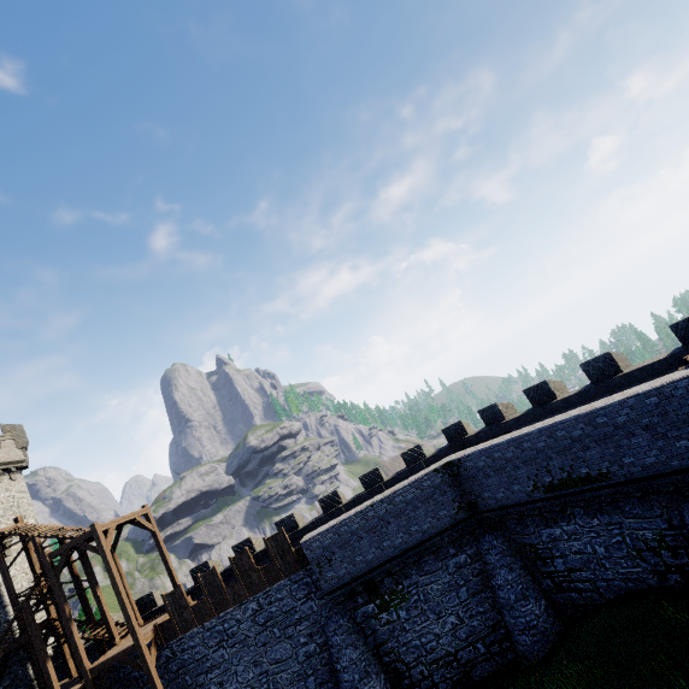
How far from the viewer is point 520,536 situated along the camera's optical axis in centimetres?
1670

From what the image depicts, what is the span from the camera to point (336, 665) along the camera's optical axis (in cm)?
1718

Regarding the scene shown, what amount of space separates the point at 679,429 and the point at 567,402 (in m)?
5.97

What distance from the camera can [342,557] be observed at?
18.1 m

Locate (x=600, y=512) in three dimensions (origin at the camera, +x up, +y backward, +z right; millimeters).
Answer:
(-6281, -14052, 9647)

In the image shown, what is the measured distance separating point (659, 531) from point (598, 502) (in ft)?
6.18

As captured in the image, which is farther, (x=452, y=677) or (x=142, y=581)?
(x=142, y=581)

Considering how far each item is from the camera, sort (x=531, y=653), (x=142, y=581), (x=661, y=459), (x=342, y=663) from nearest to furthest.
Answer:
(x=661, y=459) < (x=531, y=653) < (x=342, y=663) < (x=142, y=581)

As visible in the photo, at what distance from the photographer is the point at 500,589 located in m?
16.5

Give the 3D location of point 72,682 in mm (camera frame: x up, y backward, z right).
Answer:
(-18458, -20927, -14803)

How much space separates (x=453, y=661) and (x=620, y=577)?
27.9 ft

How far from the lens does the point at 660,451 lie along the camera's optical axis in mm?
11855

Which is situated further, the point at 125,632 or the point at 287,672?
the point at 125,632

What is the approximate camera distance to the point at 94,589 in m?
20.9

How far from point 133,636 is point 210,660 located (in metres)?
3.86

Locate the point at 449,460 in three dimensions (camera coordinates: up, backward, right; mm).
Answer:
(-5483, -18006, 5050)

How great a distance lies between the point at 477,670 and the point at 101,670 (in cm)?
1893

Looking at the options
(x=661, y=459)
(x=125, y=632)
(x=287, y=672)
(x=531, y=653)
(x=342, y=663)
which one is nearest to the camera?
(x=661, y=459)

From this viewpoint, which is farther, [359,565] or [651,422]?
[359,565]

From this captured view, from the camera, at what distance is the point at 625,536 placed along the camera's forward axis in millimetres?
13601

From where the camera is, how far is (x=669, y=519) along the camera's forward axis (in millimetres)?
12515

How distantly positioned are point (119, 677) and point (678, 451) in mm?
26409

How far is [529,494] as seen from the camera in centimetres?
1544
